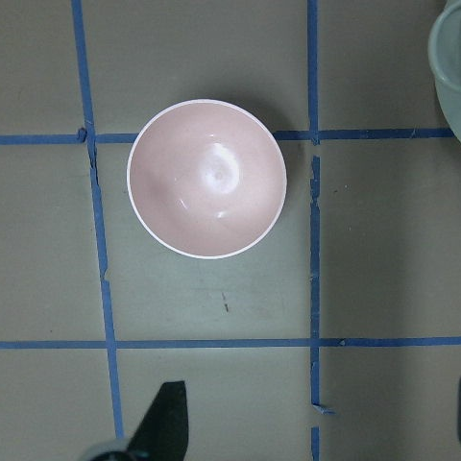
Prompt: Does the pink bowl measure less than 26 cm from side to side? Write 1 for yes and 0 for no.
Response: 1

